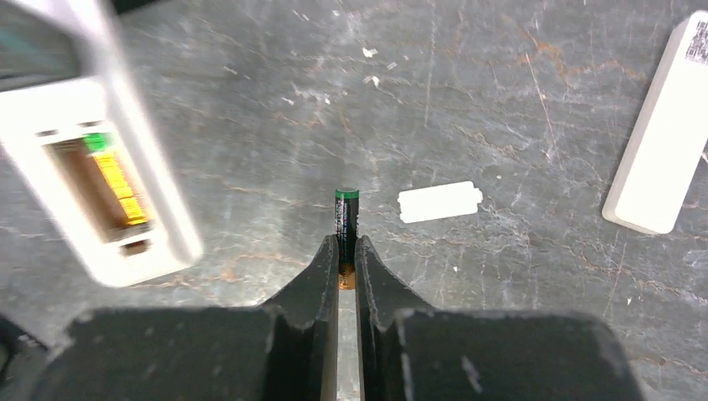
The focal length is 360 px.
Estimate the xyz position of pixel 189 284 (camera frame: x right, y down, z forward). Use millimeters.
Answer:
(-136, 69, 301)

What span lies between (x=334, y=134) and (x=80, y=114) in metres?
0.186

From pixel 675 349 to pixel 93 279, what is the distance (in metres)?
0.454

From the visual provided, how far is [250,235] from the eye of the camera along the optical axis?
297 mm

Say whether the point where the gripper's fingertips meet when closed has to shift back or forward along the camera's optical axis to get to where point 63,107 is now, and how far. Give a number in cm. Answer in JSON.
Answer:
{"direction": "back", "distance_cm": 2.5}

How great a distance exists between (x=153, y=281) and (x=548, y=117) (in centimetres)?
34.5

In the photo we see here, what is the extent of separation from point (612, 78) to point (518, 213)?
12.1 cm

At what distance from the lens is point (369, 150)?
287 millimetres

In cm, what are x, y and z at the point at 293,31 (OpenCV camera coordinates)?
(-5.0, -14.6, 30.7)

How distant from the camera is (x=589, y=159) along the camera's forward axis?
26.0 cm

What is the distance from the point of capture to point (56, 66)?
0.114 metres

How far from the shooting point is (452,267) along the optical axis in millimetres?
269

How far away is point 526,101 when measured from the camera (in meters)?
0.271

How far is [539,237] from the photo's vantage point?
26.1 centimetres

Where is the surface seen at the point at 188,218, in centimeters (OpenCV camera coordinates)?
(-7.4, 0.8, 16.3)

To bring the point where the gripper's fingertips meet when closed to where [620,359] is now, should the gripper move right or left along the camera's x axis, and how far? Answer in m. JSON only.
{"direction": "right", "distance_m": 0.025}

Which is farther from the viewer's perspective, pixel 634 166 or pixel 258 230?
pixel 258 230

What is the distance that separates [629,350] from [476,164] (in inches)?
6.45

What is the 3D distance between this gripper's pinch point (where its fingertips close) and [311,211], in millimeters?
144

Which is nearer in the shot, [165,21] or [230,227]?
[230,227]

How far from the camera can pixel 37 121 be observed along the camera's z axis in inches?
4.91

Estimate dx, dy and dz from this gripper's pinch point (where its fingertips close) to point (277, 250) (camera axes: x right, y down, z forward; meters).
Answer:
(-0.059, 0.022, 0.142)

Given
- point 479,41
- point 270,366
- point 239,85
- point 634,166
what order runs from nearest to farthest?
point 270,366 → point 634,166 → point 479,41 → point 239,85

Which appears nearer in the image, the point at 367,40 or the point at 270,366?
the point at 270,366

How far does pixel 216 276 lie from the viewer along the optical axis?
0.979 feet

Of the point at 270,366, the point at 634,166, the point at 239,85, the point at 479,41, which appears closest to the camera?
the point at 270,366

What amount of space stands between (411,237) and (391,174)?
5.1cm
